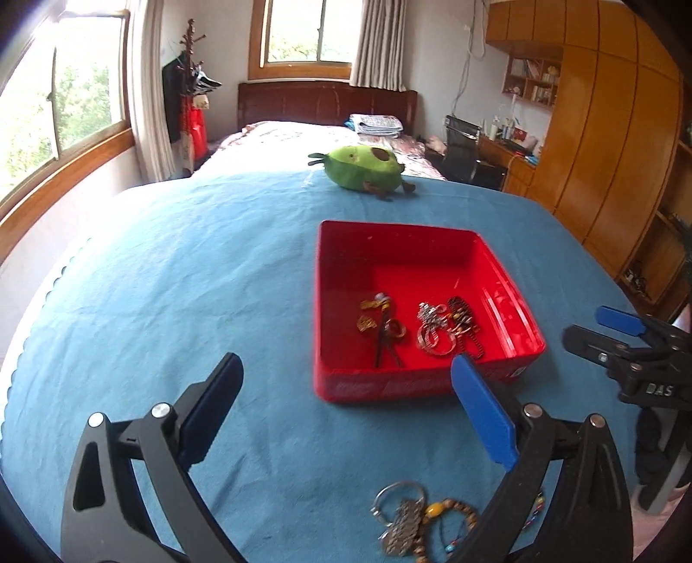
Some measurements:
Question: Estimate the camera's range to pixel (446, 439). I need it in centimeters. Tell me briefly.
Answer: The depth of pixel (446, 439) is 22.2 cm.

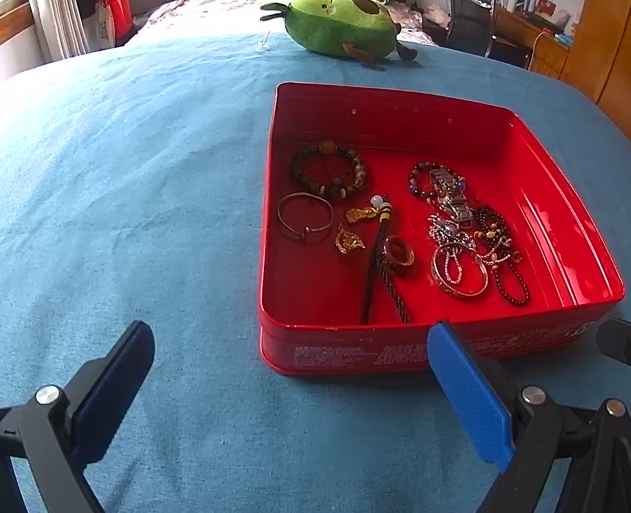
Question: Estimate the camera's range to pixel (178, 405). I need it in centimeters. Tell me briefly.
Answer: The depth of pixel (178, 405) is 17.3 cm.

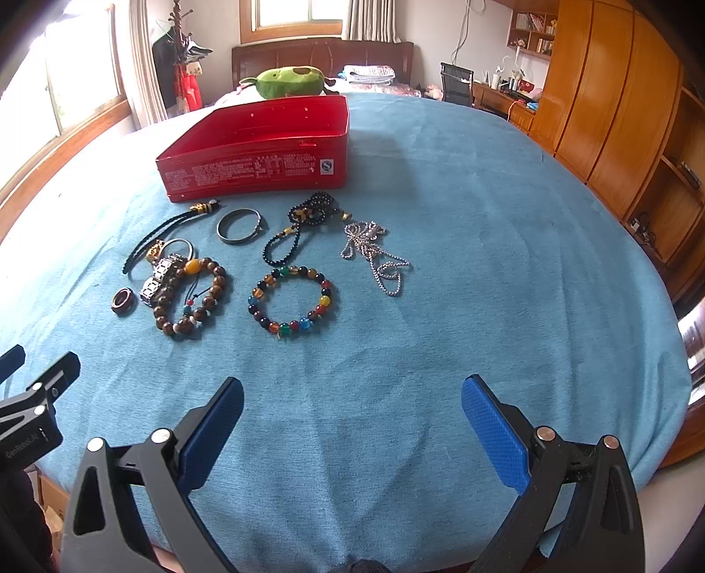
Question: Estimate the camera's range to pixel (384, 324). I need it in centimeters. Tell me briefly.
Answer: The depth of pixel (384, 324) is 20.7 cm.

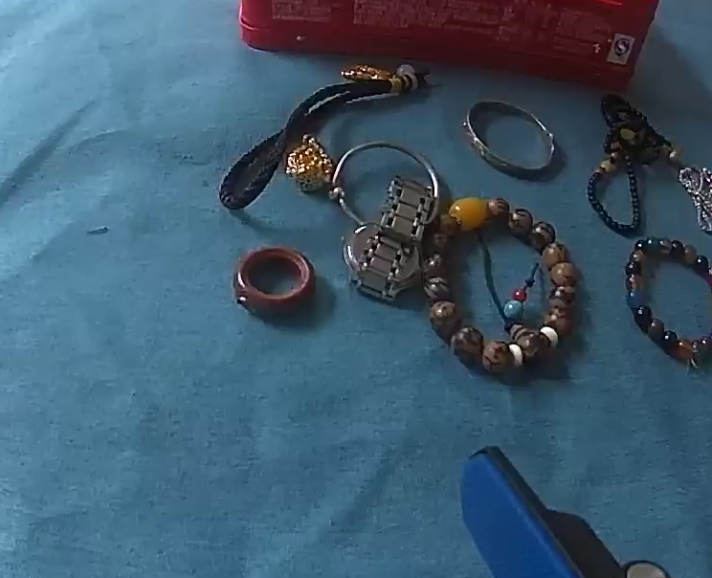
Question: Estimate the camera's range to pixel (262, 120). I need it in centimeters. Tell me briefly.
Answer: The depth of pixel (262, 120) is 26.5 cm.

